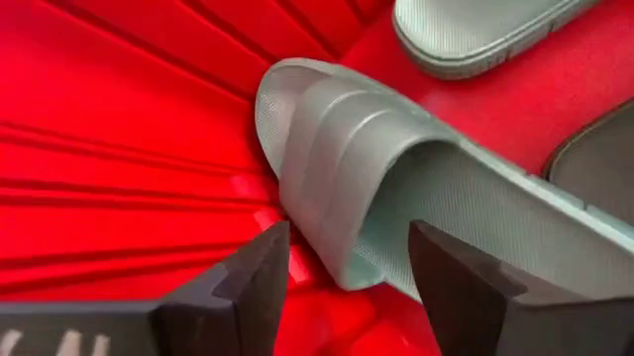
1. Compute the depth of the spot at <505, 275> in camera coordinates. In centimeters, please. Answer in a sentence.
Looking through the camera, the spot at <505, 275> is about 6.8 centimeters away.
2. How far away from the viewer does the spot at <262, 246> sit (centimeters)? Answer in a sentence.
Along the camera's viewing axis, the spot at <262, 246> is 8.3 centimeters out.
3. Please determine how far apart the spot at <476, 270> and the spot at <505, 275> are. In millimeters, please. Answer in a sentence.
The spot at <476, 270> and the spot at <505, 275> sit about 6 millimeters from each other.
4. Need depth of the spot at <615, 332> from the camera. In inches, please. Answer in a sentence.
Looking through the camera, the spot at <615, 332> is about 1.6 inches away.
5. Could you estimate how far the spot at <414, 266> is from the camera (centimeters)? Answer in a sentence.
The distance from the camera to the spot at <414, 266> is 10.0 centimeters.
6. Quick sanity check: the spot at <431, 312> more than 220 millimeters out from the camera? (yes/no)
no
